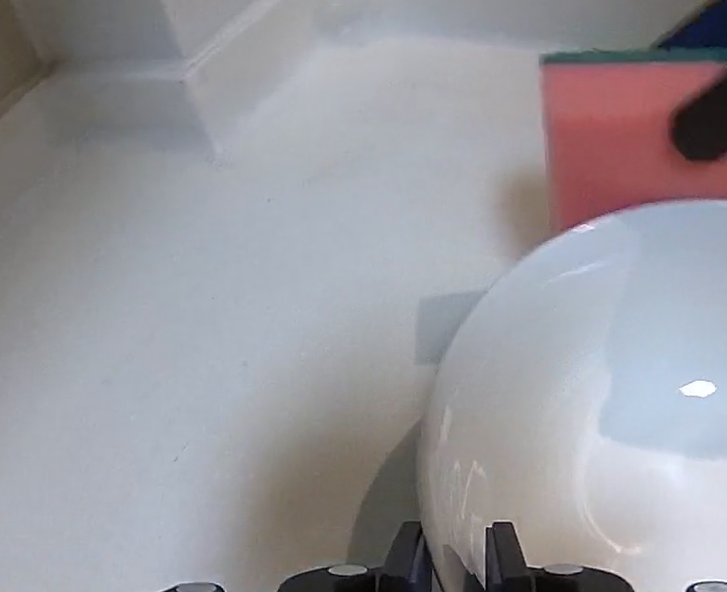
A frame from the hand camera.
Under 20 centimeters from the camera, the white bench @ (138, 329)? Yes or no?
No.
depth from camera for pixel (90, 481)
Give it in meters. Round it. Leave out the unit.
0.27
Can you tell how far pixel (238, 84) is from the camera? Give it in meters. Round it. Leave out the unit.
0.41
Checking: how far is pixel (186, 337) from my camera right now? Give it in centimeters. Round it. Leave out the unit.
31
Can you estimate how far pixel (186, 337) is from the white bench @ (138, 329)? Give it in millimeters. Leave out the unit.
30
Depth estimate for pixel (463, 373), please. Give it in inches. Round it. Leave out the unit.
7
